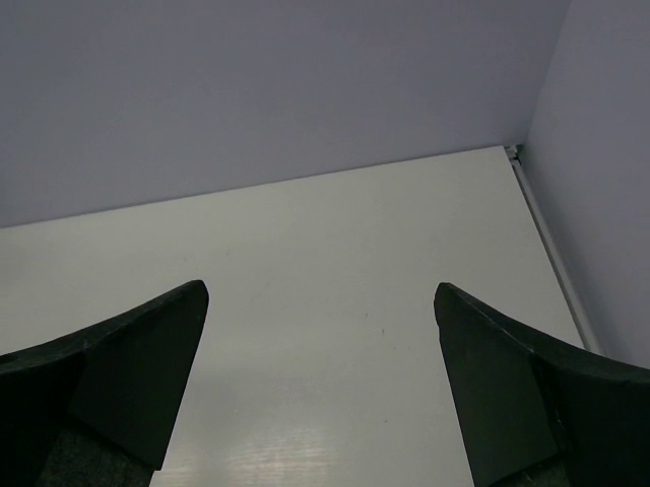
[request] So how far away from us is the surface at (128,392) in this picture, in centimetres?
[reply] 9.7
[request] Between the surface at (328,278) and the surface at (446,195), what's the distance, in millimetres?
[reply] 251
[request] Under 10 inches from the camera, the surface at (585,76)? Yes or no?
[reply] no
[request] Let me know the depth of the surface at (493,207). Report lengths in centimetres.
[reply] 66.4
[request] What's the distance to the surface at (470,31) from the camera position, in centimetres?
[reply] 52.0
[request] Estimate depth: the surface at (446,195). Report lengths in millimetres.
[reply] 691
